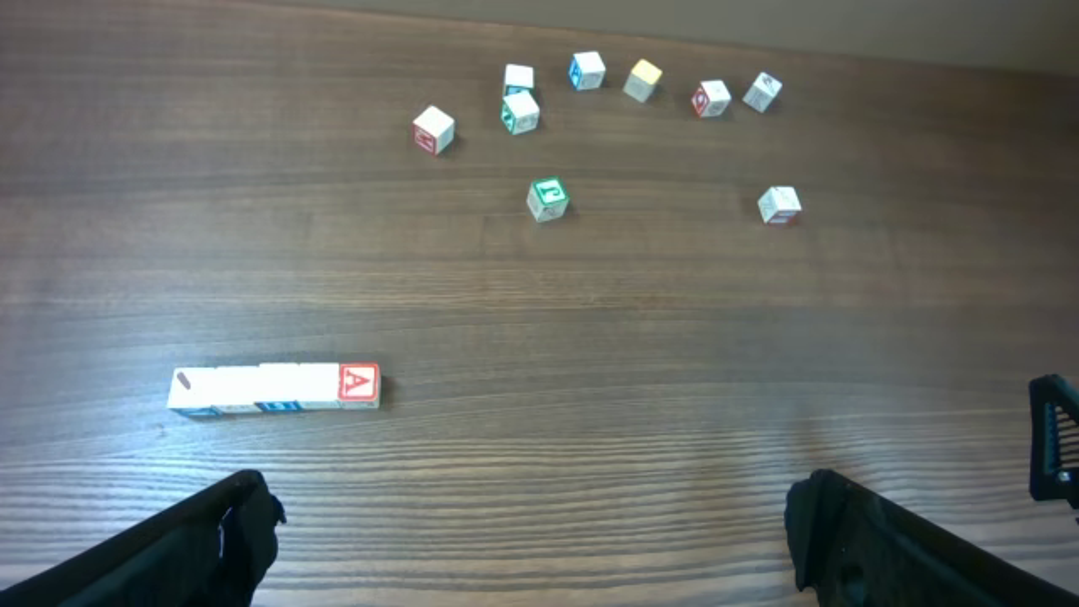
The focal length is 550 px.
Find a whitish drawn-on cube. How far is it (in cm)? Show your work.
Location: (548, 196)
Opposite edges: (527, 204), (567, 194)
Size in pixels = sqrt((567 - 527)**2 + (204 - 194)**2) = 41 px
Physical size ~ 4.1 cm
Distance from the camera = focal length * physical size / size in pixels = 550 * 4.1 / 41 = 55.0 cm
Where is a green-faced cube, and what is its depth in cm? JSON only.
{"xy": [518, 103], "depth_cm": 57.8}
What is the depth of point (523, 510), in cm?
44.4
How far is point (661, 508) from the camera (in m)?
0.464
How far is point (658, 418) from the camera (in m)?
0.496
